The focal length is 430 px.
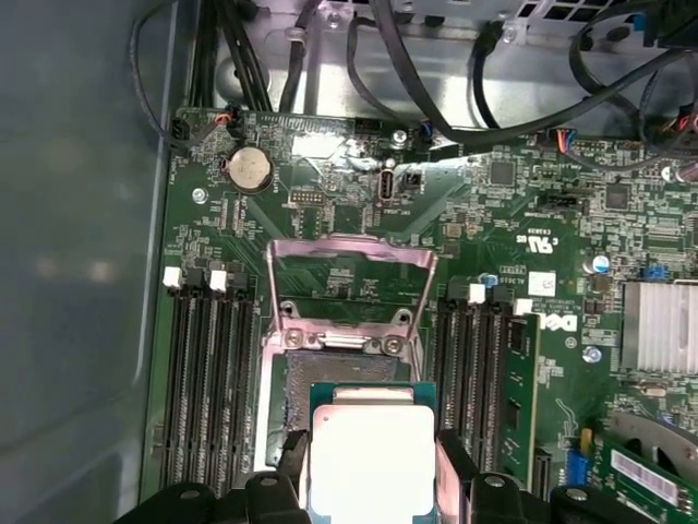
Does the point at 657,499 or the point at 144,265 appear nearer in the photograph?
the point at 657,499

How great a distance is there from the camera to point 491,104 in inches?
8.90

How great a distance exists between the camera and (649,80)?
0.673ft

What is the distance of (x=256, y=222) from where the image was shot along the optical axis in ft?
0.686

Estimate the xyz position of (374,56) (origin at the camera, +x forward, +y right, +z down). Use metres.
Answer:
(0.228, 0.014, -0.112)

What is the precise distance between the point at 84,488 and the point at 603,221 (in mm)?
254

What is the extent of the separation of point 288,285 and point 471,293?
0.085m

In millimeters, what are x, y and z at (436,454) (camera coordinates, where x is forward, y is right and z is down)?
(144, 30, 62)

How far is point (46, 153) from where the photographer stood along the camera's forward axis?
0.125m

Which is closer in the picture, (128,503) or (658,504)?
(658,504)

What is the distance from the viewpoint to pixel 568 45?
0.230 metres

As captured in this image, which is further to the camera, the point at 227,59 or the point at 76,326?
the point at 227,59

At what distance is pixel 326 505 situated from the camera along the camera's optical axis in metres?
0.150

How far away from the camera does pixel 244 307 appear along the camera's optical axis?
20.3cm

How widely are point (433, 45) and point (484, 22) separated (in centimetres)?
2.9

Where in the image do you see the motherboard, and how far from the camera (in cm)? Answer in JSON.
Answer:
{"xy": [525, 218], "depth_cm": 21.1}

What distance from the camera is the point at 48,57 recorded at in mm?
123

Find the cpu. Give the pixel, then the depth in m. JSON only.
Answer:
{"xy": [371, 456], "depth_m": 0.149}

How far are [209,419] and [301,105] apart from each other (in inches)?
6.44
